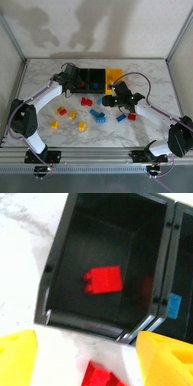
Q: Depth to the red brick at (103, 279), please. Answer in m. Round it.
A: 0.21 m.
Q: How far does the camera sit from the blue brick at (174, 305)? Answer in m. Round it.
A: 0.24 m.
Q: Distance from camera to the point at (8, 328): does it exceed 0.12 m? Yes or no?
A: Yes.
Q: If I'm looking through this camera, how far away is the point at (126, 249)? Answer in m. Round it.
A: 0.26 m.
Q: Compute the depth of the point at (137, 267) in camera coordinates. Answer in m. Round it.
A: 0.22 m.
